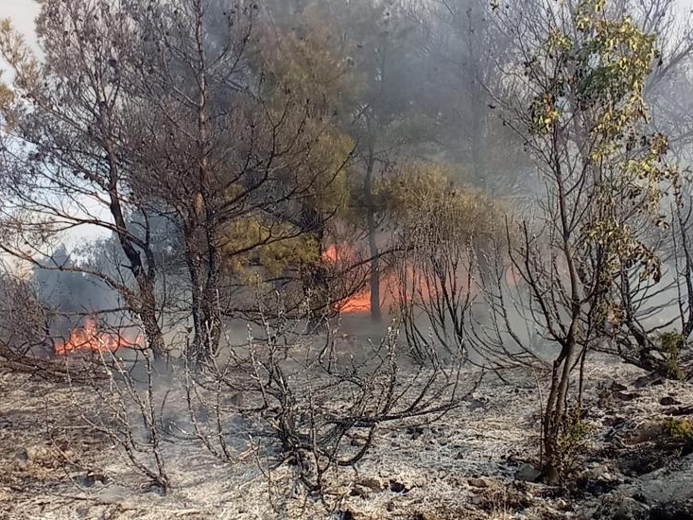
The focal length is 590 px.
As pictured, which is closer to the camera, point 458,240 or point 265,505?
point 265,505

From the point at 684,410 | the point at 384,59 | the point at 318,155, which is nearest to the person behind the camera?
the point at 684,410

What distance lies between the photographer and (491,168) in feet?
48.5

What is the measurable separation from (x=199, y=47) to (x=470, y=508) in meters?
7.24

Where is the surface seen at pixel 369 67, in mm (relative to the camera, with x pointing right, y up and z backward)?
(595, 5062, -15597)

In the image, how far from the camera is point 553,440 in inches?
189

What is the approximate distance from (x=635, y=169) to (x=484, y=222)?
248 inches

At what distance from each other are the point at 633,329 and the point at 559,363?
333 cm

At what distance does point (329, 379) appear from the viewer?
9.85 meters

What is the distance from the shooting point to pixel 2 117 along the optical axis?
29.7 ft

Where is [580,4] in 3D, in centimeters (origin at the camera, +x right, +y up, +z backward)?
(174, 191, -444)

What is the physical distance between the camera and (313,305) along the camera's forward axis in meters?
10.8

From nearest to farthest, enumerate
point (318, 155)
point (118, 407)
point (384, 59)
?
point (118, 407) < point (318, 155) < point (384, 59)

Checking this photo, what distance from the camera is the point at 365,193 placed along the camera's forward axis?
46.3 feet

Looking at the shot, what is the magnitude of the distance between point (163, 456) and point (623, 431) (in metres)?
4.57

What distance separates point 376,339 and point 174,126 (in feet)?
24.2

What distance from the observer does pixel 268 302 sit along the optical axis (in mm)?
9993

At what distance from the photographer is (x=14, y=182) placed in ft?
29.7

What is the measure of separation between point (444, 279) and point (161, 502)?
14.3 ft

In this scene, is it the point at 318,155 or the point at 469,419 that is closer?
the point at 469,419

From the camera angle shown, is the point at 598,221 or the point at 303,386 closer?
the point at 598,221

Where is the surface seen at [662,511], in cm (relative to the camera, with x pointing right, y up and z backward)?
(217, -174, -409)

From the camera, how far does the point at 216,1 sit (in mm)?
13288
